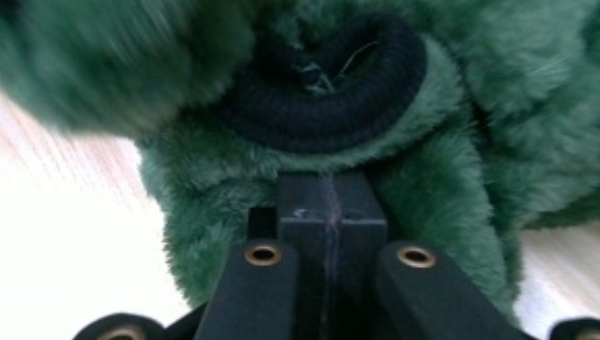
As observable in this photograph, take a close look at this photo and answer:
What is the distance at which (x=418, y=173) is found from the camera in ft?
0.263

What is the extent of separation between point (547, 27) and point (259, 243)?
7.0 centimetres

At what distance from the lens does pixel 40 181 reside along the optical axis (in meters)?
0.135

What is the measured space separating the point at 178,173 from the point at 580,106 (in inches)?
3.13

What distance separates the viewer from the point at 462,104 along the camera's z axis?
3.16 inches

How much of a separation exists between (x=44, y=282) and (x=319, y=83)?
9.6cm

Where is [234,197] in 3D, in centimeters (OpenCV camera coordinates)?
(-1.2, 0.5, 8.1)

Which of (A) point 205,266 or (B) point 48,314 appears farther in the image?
(B) point 48,314

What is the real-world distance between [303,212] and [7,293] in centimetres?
9.6

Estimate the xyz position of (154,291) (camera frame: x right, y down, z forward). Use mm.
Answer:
(-39, 32, 118)

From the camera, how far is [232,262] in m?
0.066

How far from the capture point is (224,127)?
0.257ft

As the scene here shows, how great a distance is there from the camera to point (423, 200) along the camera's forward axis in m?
0.079

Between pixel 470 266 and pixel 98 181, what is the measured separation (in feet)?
0.354

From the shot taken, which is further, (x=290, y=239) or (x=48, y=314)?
(x=48, y=314)

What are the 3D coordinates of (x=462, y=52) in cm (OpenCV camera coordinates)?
(3.3, -2.4, 9.2)

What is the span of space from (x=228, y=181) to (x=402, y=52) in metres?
0.037

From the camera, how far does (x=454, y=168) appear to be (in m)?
0.077

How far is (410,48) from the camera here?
76mm

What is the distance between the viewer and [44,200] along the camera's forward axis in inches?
5.18

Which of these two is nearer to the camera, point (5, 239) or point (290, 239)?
point (290, 239)
